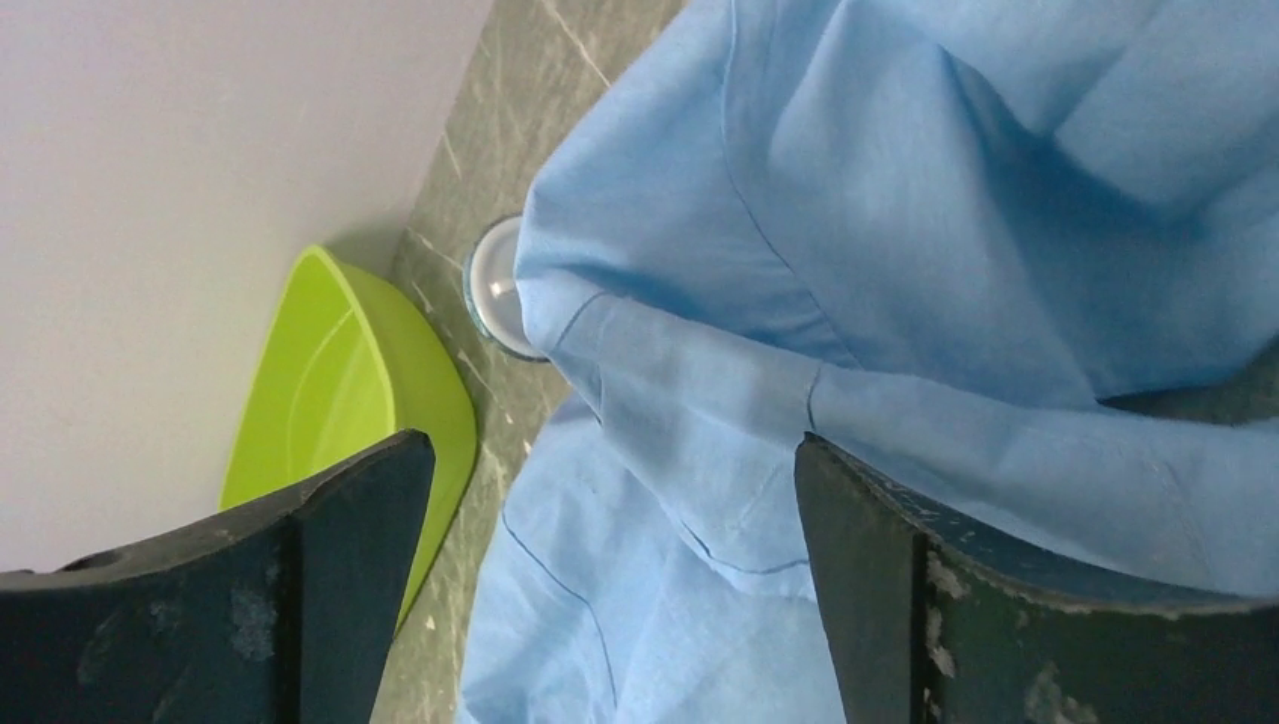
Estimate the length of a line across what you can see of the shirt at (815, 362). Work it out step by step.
Physical size ≈ 19.3 cm
Edge pixels: (552, 362), (1248, 362)
Apparent size = 1248 − 552 = 696 px
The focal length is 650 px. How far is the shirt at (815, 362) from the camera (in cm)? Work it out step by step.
Depth = focal length × physical size ÷ apparent size = 650 × 19.3 ÷ 696 = 18.0 cm
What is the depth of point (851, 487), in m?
0.110
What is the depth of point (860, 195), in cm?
17.5
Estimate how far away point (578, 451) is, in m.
0.345
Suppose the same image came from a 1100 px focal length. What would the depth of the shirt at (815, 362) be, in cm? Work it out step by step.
Depth = focal length × physical size ÷ apparent size = 1100 × 19.3 ÷ 696 = 30.5 cm
